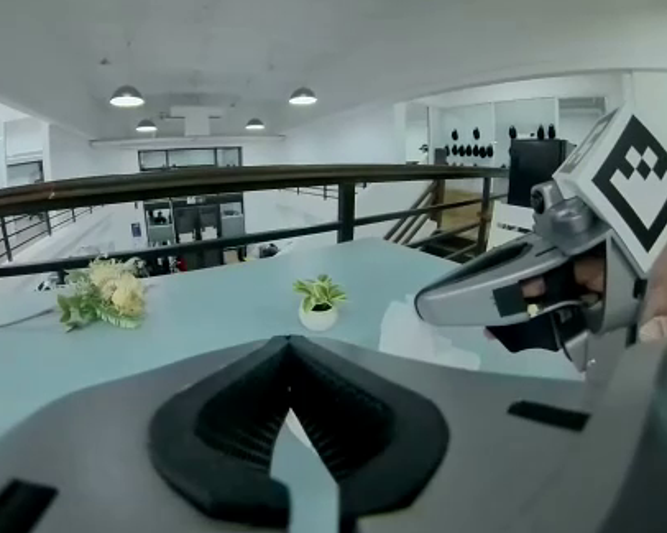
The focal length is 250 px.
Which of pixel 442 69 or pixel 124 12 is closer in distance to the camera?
pixel 124 12

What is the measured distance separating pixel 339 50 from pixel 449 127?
2.896 metres

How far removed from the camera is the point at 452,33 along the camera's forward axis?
7.755ft

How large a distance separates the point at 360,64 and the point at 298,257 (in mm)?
4579

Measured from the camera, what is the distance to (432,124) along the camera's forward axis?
4.560 m

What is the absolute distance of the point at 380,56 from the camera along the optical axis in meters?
3.236

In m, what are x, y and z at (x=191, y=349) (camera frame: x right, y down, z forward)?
(-0.205, 0.134, 0.335)

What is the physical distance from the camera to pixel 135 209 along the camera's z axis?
516.2 centimetres

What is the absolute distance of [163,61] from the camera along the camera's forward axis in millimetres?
2712

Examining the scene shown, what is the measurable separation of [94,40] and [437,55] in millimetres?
5198

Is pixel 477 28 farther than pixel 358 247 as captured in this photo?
Yes

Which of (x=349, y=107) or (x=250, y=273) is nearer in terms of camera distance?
(x=250, y=273)

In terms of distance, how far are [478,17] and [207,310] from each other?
13.308ft

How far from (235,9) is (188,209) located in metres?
5.428

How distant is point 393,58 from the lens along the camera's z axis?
10.368ft

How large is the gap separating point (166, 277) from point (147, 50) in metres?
4.567

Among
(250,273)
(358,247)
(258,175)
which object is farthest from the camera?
(358,247)

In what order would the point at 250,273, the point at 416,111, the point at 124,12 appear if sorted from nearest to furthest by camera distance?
the point at 250,273 → the point at 124,12 → the point at 416,111

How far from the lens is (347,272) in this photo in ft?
2.089

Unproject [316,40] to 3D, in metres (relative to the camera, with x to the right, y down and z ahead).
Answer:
(-0.127, -3.727, 3.071)

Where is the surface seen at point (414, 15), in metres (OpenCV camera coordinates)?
(1.339, -3.326, 2.349)

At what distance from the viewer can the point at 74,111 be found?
234.3cm

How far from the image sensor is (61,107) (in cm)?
196.1
